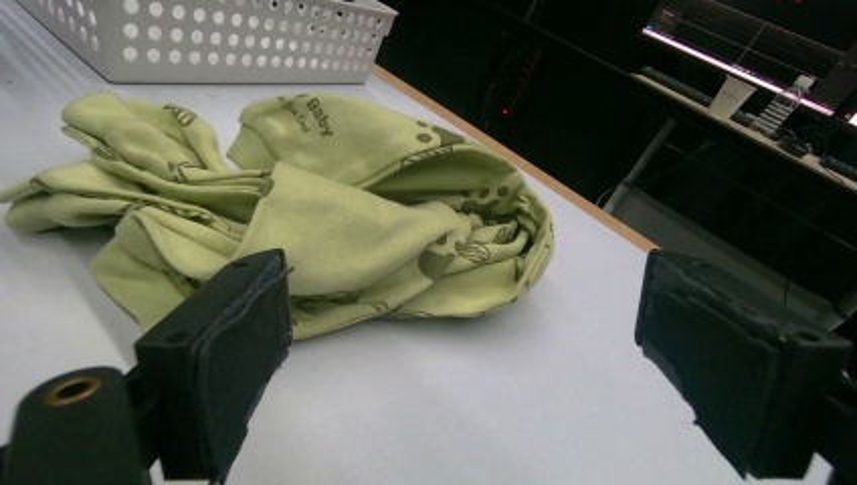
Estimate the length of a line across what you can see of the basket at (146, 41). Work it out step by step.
Physical size: about 27.3 cm
Opposite edges: (63, 41), (381, 41)
Size in pixels = 381 - 63 = 318 px
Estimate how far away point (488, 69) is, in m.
1.948
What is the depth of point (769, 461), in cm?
6.7
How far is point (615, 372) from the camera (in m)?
0.258
